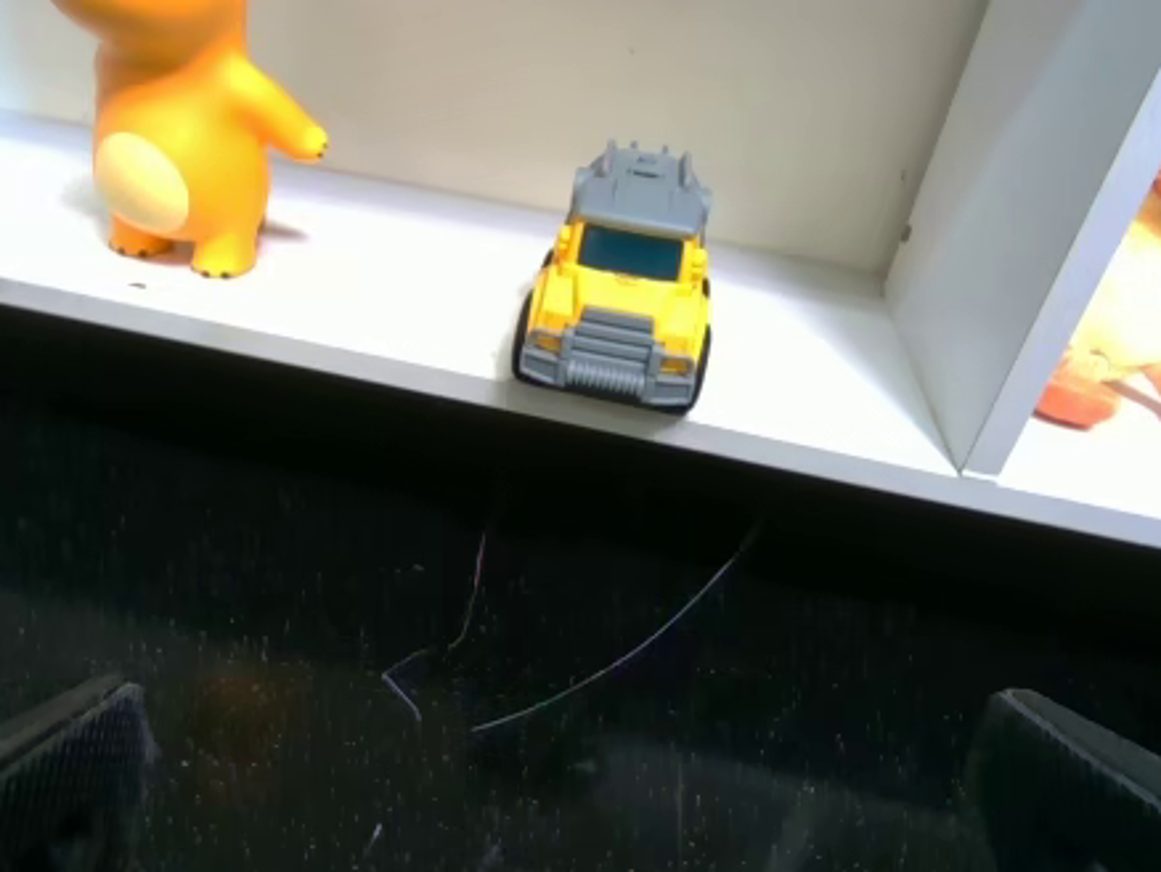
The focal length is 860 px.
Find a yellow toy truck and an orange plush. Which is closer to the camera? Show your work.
Yellow toy truck: pixel (613, 329), depth ≈ 26.3 cm
Orange plush: pixel (194, 115), depth ≈ 30.6 cm
Compare the depths: 26.3 < 30.6
Closer to the camera: yellow toy truck
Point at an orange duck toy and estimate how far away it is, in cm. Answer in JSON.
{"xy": [1130, 340], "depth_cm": 32.6}
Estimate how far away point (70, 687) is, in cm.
28.6
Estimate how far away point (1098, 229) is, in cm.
24.0
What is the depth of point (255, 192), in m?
0.335
